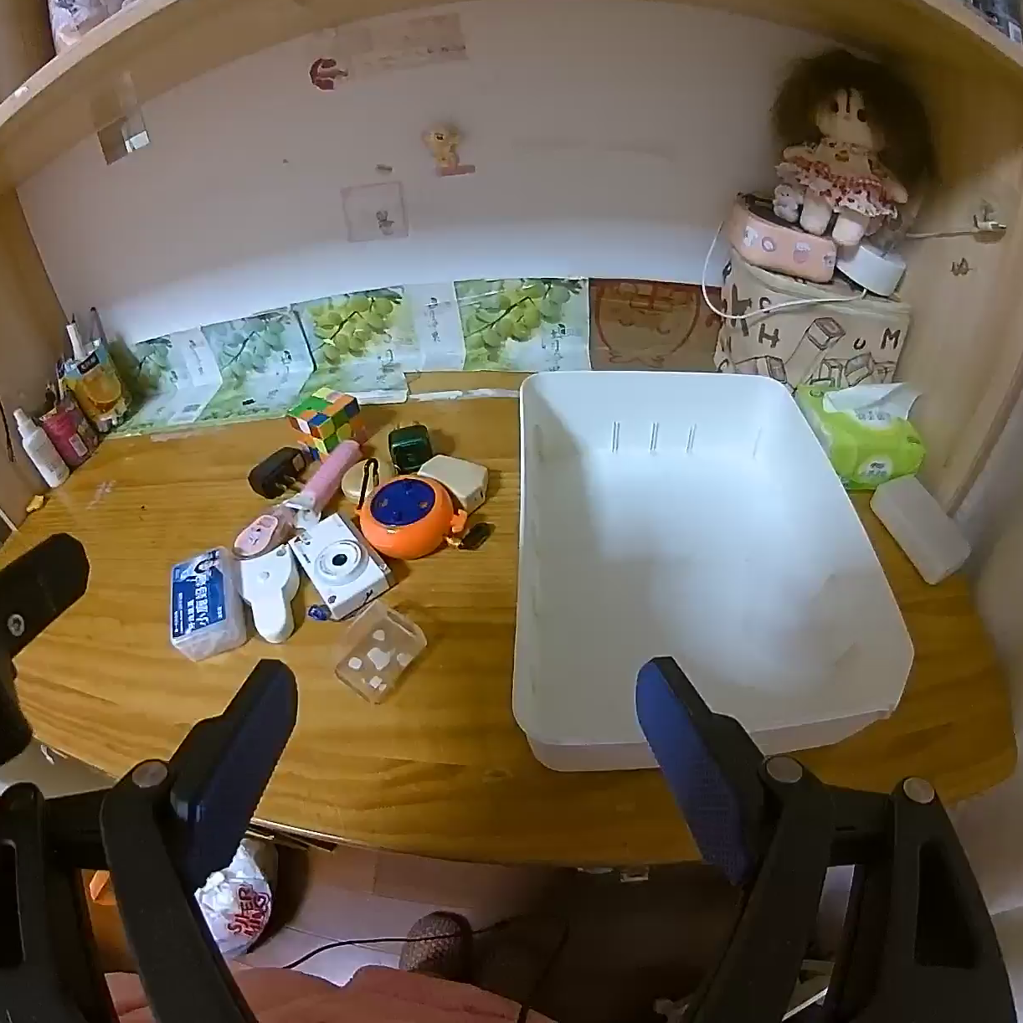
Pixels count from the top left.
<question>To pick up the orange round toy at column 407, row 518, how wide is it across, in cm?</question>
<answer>7.5cm</answer>
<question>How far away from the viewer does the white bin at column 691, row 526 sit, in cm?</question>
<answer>40.2cm</answer>
